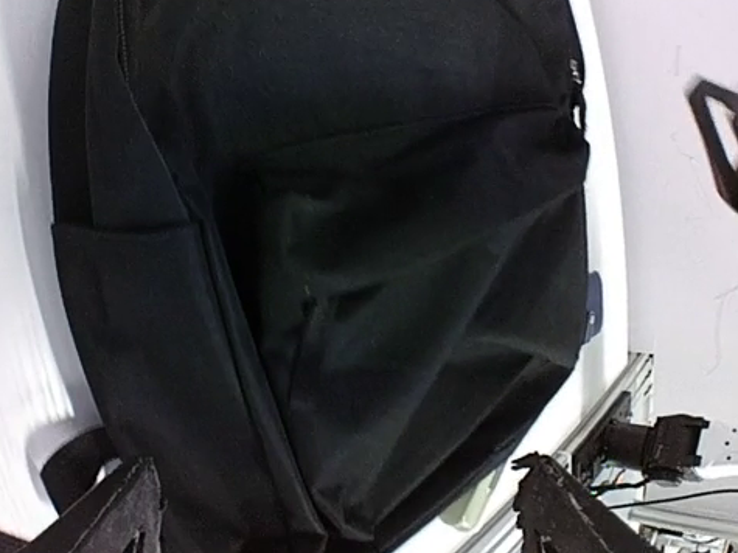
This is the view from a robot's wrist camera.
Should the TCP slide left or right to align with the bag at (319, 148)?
left
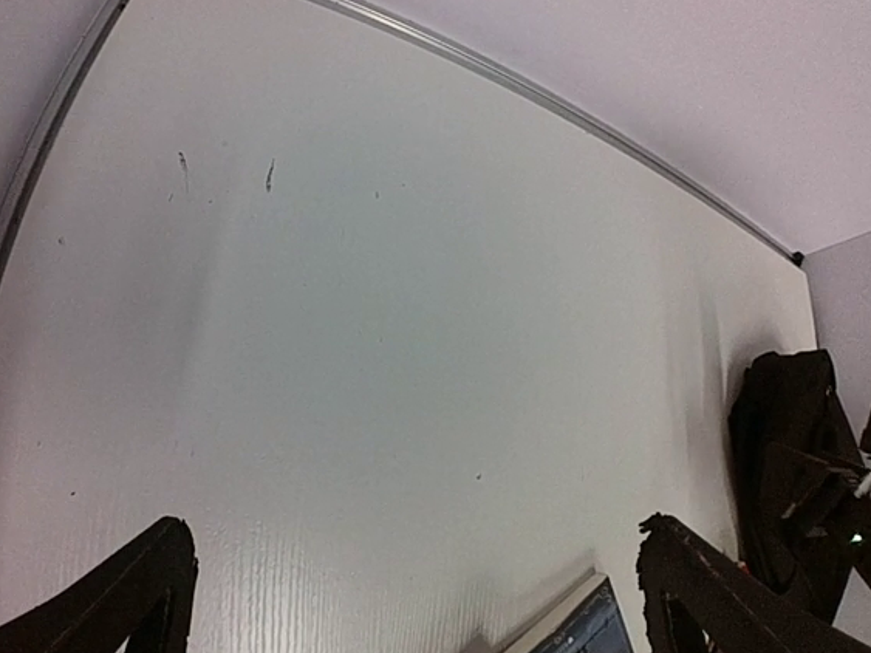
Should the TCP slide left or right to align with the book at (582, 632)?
right
